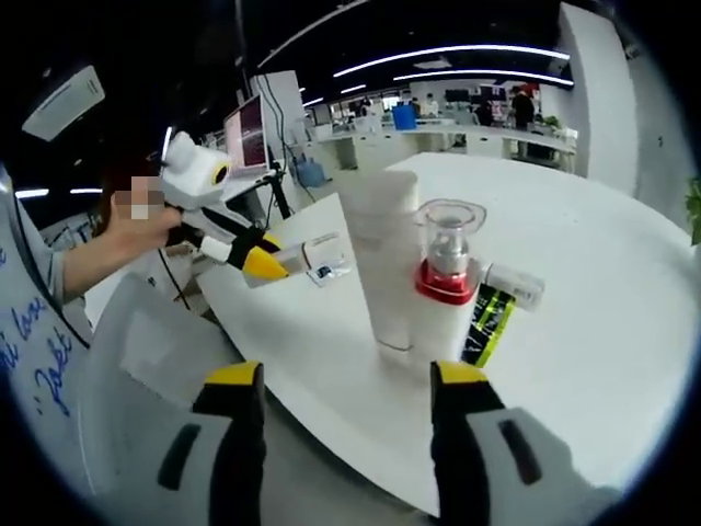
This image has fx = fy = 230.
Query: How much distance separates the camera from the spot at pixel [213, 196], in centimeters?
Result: Looks like 22.6 centimeters.
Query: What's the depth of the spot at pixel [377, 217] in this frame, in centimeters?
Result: That's 13.7 centimeters.
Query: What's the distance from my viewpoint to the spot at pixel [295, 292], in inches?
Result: Maybe 13.8 inches.
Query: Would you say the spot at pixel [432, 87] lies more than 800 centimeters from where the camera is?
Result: no
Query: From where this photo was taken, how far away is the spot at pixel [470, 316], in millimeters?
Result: I'd estimate 140 millimeters.
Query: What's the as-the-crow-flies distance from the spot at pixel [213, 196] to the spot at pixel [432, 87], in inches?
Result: Roughly 217.9 inches in a straight line.
